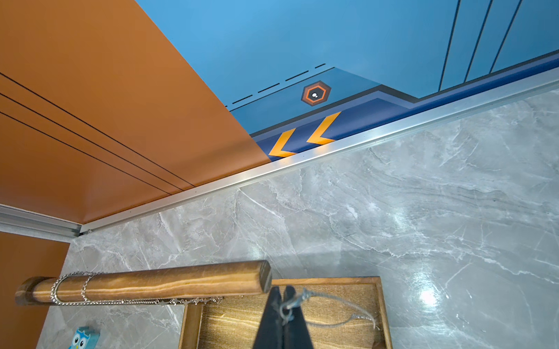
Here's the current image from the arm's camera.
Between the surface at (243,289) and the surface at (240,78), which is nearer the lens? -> The surface at (243,289).
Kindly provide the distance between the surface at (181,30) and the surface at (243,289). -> That's roughly 26.4 cm.
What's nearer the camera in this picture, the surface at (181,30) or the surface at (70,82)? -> That's the surface at (181,30).
